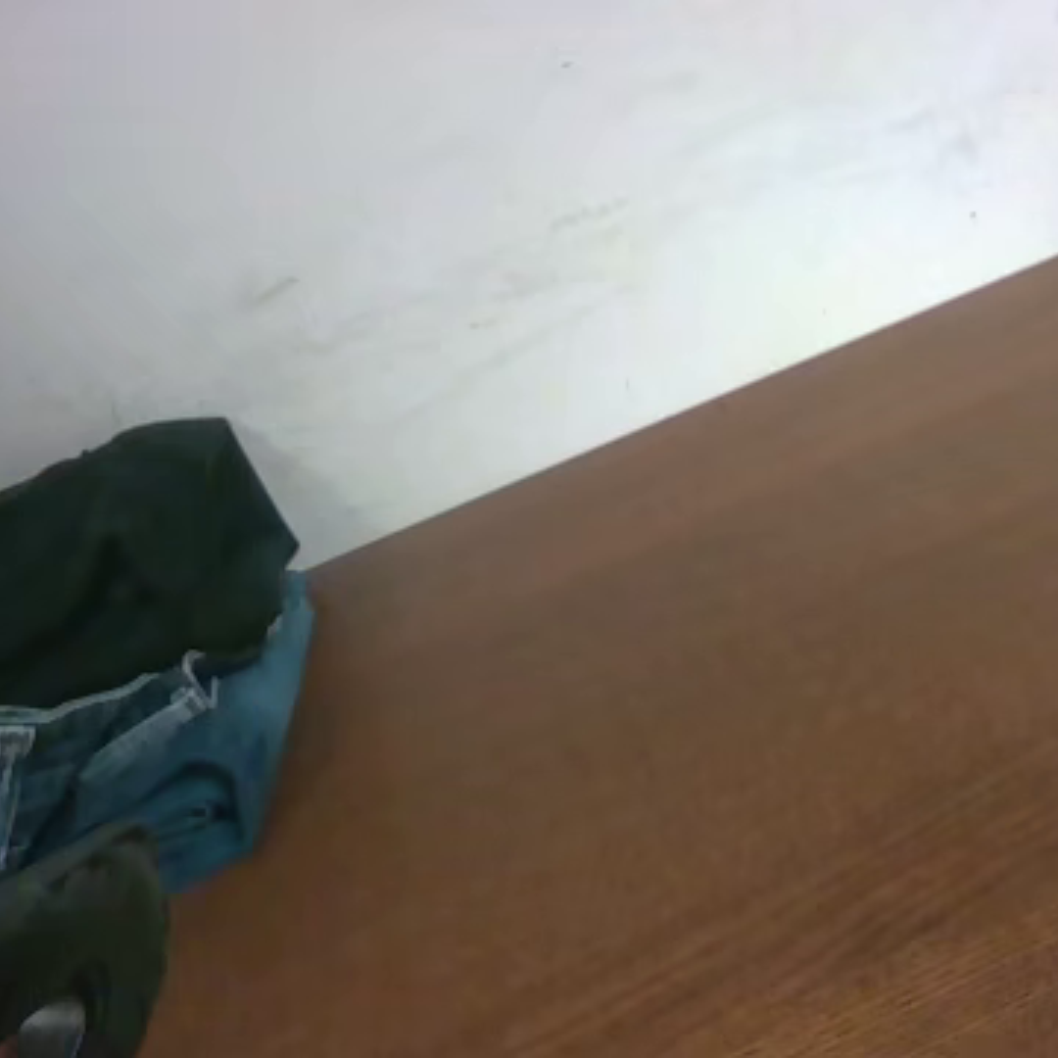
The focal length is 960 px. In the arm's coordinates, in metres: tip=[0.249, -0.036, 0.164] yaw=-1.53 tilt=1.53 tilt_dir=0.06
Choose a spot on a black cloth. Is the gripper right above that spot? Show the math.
Black cloth: at (36, 598)
Going straight down, the gripper lands: below the picture
Gap right in the picture ≈ -0.308 m
Gap up in the picture ≈ 0.297 m
Picture right, in the arm's axes = (cos(yaw), sin(yaw)) = (cos(-1.53), sin(-1.53)) = (0.041, -0.999)
Picture up, in the arm's axes = (-sin(yaw), cos(yaw)) = (0.999, 0.041)
Move = gap right × picture right + gap up × picture up = -0.308 × (0.041, -0.999) + 0.297 × (0.999, 0.041) = (0.284, 0.320) m
Target = tip + move = (0.249, -0.036) + (0.284, 0.320) = (0.533, 0.284) m
Distance to move = √(0.284² + 0.320²) = 0.428 m
Lined up (within 0.02 m)? 0.428 ≥ 0.02, so no
